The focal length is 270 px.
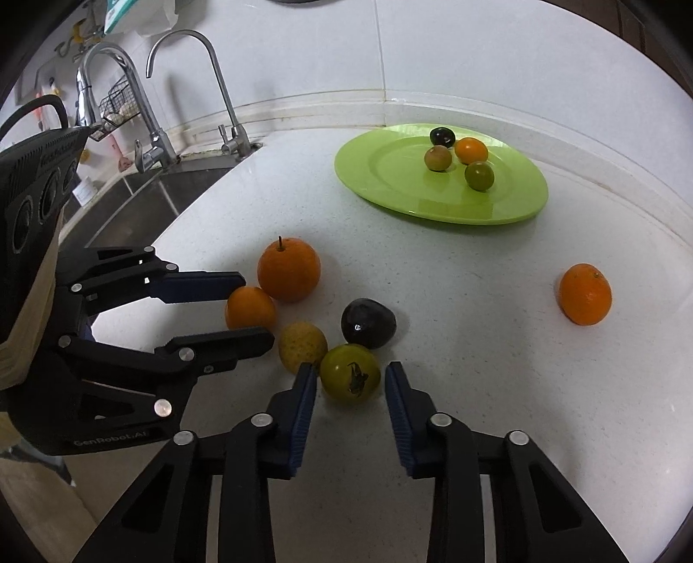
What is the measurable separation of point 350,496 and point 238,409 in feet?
0.250

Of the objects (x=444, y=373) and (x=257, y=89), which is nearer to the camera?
(x=444, y=373)

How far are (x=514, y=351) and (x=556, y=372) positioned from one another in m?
0.032

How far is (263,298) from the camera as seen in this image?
144 millimetres

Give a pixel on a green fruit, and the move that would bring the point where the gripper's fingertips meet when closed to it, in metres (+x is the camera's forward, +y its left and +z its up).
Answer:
(350, 373), offset (-0.018, 0.001, 0.004)

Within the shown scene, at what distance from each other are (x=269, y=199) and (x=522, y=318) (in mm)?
243

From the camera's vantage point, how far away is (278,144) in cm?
34.8

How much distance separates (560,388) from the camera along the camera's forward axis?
0.111 metres

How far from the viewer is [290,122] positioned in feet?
1.245

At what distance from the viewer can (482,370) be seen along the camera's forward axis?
0.420 ft

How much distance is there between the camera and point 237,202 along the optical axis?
25.7 cm

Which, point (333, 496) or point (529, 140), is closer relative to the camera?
point (333, 496)

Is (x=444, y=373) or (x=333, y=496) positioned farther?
(x=444, y=373)

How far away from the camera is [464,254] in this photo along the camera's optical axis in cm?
17.6

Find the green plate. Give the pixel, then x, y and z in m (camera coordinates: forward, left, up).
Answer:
(390, 195), at (0.204, -0.032, 0.083)

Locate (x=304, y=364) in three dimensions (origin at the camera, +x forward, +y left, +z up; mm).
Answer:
(114, 20, -29)

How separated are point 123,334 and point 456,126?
1.476 ft

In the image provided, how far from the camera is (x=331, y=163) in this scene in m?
0.278

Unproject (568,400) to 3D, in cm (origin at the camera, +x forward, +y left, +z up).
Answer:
(10.6, -12.4, -5.9)
